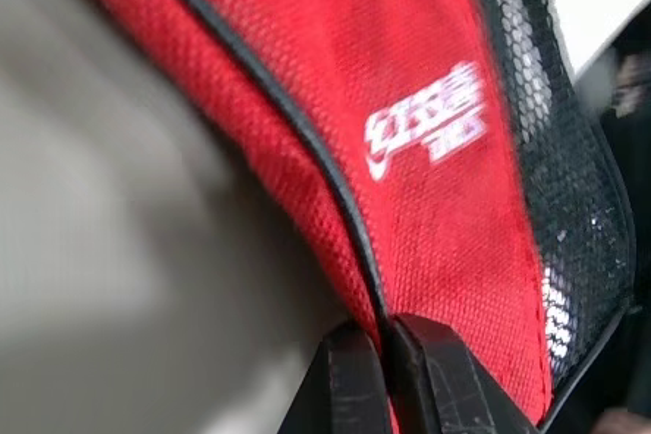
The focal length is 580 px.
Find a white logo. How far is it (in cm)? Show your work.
Position in the image: (437, 118)
Edges: (410, 97), (443, 156)
Apparent span = sqrt((443 - 410)^2 + (156 - 97)^2) = 68 px
Actual span ≈ 1.5 cm
Distance = focal length * actual span / apparent span = 580 * 1.5 / 68 = 12.8 cm
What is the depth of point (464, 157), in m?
0.132
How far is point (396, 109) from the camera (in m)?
0.115
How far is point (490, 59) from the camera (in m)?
0.145
